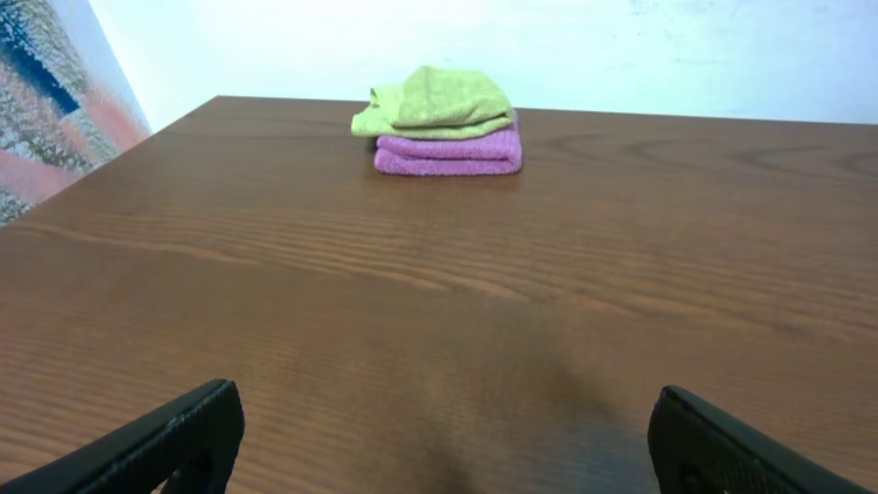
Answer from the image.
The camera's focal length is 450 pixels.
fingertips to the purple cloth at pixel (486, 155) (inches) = 14.6
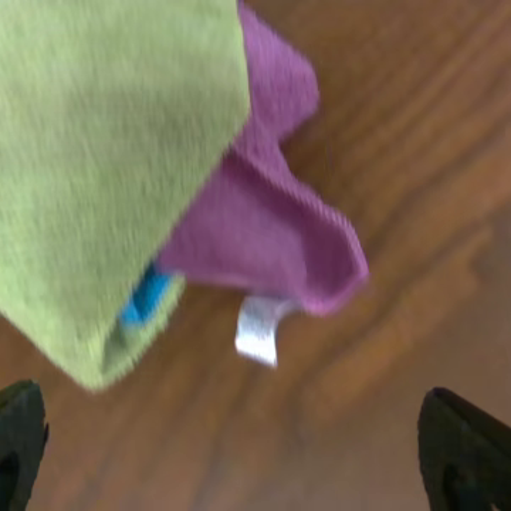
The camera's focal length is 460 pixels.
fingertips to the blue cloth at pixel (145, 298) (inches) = 4.0
